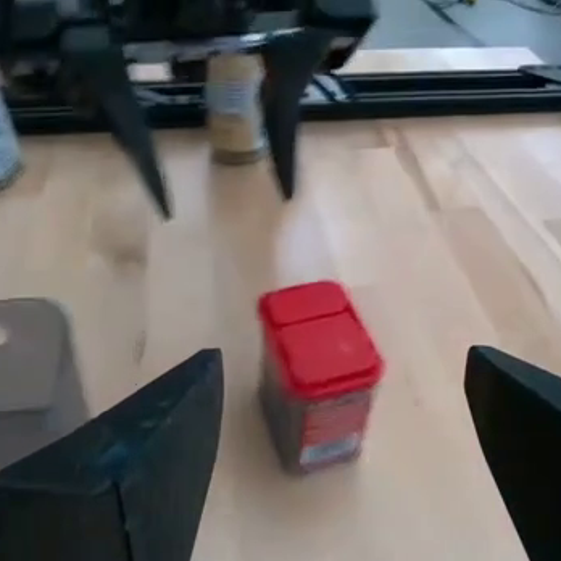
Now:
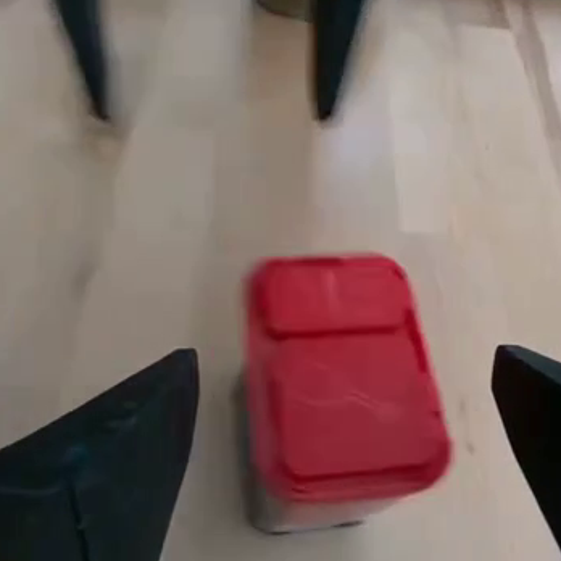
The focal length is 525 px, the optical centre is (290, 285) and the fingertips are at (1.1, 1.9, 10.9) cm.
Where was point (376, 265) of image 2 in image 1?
[326, 285]
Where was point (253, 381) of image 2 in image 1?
[270, 353]
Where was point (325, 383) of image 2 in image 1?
[311, 343]
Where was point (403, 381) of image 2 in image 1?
[352, 334]
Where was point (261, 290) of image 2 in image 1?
[266, 307]
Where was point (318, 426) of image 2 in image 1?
[311, 361]
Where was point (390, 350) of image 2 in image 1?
[342, 322]
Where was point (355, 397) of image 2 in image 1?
[328, 346]
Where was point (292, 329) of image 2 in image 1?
[287, 321]
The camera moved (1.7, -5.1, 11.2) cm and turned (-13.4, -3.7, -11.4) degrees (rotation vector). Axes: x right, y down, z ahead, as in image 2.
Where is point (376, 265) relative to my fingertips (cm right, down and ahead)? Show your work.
Match in image 1: (326, 285)
Lens distortion: small
Without the rotation = (326, 285) rotated by (13.4, 3.7, 11.4) degrees = (373, 171)
Parallax in y = 171 - 265 = -94 px
Pixels from centre = 171 - 285 = -114 px
Depth = (focal length * move down - pixels from centre * move ahead) / parallax = (525 * (-5.1) - (-114) * 11.2) / (-94) = (-2677.5 - (-1276.8)) / (-94) = -1400.7 / (-94) = 14.9 cm
Right of the camera = (x - centre x) * depth / focal length = (376 - 290) * 14.9 / 525 = 2.4 cm
Down from the camera = (y - centre y) * depth / focal length = (265 - 285) * 14.9 / 525 = -0.6 cm
From the fingertips = (right, down, depth) - fingertips = (2.4, -0.6, 14.9) - (1.1, 1.9, 10.9) = (1.3, -2.5, 4.0) cm
Between the fingers? no
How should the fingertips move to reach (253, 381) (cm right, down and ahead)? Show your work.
Match in image 1: (270, 353)
Lens distortion: small
Without the rotation = (270, 353) rotated by (13.4, 3.7, 11.4) degrees = (303, 228)
Parallax in y = 228 - 381 = -153 px
Pixels from centre = 228 - 285 = -57 px
Depth = (focal length * move down - pixels from centre * move ahead) / parallax = (525 * (-5.1) - (-57) * 11.2) / (-153) = (-2677.5 - (-638.4)) / (-153) = -2039.1 / (-153) = 13.3 cm
Right of the camera = (x - centre x) * depth / focal length = (253 - 290) * 13.3 / 525 = -0.9 cm
Down from the camera = (y - centre y) * depth / focal length = (381 - 285) * 13.3 / 525 = 2.4 cm
From the fingertips = (right, down, depth) - fingertips = (-0.9, 2.4, 13.3) - (1.1, 1.9, 10.9) = (-2.0, 0.5, 2.4) cm
Between the fingers? no
